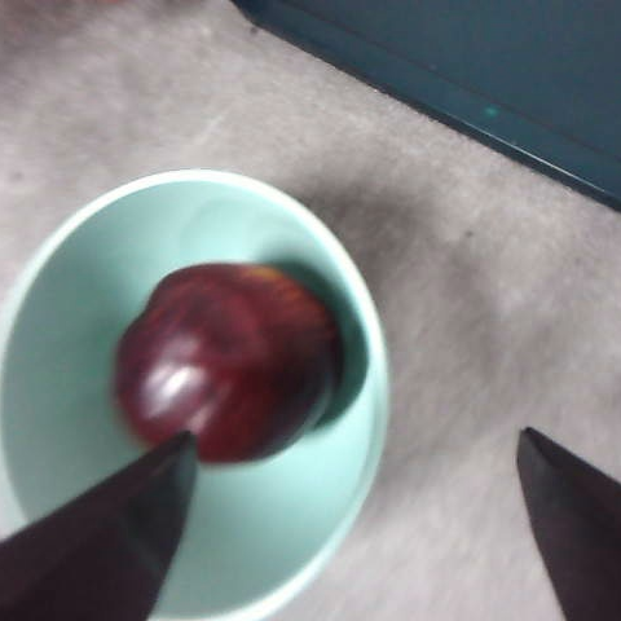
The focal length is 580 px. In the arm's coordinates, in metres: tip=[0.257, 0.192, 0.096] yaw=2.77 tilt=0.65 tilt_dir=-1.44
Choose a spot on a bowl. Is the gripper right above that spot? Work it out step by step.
Bowl: pixel (48, 387)
Where the gripper would land: (430, 440)
Offset right in the image ≈ -0.116 m
Offset up in the image ≈ 0.015 m
Image right, in the arm's axes = (cos(yaw), sin(yaw)) = (cos(2.77), sin(2.77)) = (-0.932, 0.363)
Image up, in the arm's axes = (-sin(yaw), cos(yaw)) = (-0.363, -0.932)
Move = offset right × image right + offset up × image up = -0.116 × (-0.932, 0.363) + 0.015 × (-0.363, -0.932) = (0.103, -0.056) m
Goal = tip + move = (0.257, 0.192) + (0.103, -0.056) = (0.360, 0.136) m
Distance to move = √(0.103² + (-0.056)²) = 0.117 m
Lined up (within 0.02 m)? 0.117 ≥ 0.02, so no
